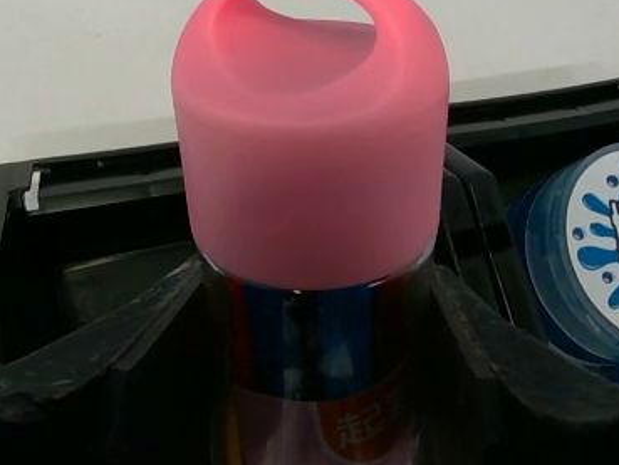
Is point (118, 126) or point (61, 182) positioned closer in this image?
point (61, 182)

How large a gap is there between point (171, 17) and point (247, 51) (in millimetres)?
158

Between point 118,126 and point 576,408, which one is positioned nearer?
point 576,408

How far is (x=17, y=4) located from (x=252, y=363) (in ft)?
0.609

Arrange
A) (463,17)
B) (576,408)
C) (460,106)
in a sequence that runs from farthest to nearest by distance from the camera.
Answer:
(463,17)
(460,106)
(576,408)

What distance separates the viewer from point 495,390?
0.078 metres

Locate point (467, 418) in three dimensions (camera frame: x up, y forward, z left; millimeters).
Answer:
(-26, 92, -22)

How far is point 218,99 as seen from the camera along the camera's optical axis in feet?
0.343

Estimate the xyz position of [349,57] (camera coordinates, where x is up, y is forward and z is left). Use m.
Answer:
(0.029, 0.109, -0.007)

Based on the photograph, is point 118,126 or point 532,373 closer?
point 532,373

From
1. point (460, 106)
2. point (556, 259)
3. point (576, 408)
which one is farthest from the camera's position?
point (460, 106)

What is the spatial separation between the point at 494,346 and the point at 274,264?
3.9cm

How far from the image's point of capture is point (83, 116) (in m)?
0.236

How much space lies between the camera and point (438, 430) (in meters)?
0.120

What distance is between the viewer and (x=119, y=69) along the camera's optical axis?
0.243 meters

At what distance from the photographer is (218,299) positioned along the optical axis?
12.5 centimetres

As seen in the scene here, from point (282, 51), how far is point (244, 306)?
0.045 meters

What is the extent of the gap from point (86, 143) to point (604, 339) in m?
0.180

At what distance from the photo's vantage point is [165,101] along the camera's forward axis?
9.58 inches

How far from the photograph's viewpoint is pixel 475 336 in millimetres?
97

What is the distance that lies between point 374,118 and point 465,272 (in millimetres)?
75

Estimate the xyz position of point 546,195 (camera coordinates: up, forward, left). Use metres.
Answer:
(0.011, 0.193, -0.071)

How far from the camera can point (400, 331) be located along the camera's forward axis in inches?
4.89
